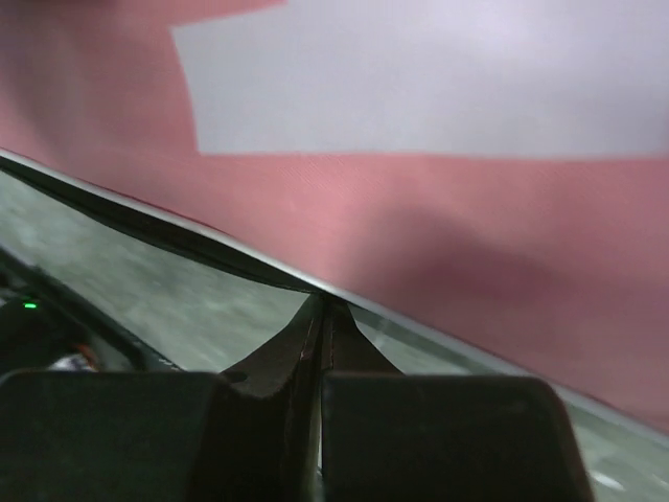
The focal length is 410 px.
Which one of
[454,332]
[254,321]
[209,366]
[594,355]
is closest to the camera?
[594,355]

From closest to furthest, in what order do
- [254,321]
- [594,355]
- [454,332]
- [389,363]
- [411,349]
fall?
1. [389,363]
2. [594,355]
3. [454,332]
4. [411,349]
5. [254,321]

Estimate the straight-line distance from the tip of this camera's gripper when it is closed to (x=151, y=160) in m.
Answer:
0.097

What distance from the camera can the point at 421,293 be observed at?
0.132m

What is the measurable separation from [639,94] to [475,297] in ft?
0.212

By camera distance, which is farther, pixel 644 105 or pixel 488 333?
pixel 488 333

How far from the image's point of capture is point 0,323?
0.980 ft

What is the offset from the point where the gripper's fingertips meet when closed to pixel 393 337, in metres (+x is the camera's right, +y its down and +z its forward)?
(0.025, 0.015, 0.008)

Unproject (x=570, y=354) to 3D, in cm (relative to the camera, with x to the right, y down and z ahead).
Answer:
(6.5, 3.0, 11.6)

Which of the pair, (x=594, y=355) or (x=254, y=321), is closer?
(x=594, y=355)

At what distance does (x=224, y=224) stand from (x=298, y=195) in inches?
1.75

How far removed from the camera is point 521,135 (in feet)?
0.317

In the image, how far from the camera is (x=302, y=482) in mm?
73

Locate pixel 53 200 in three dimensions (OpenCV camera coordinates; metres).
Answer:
(-0.168, -0.028, 0.236)

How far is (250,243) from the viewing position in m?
0.164

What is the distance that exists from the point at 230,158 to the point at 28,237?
24.2 cm

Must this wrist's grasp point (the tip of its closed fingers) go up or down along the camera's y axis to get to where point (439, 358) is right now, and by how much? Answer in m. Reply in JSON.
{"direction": "down", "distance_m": 0.022}

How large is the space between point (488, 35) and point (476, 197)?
0.039 m

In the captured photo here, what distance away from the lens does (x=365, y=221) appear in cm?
13.0

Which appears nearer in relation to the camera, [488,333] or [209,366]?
[488,333]

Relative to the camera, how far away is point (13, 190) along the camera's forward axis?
0.261 m

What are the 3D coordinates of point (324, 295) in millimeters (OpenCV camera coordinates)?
(-6, 16, 138)

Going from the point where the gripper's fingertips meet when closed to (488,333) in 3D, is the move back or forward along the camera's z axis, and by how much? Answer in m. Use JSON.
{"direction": "back", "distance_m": 0.022}

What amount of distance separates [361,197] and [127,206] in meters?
0.135

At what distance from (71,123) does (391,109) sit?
16.4 cm

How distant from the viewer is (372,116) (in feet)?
0.368

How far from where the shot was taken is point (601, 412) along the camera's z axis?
0.394ft
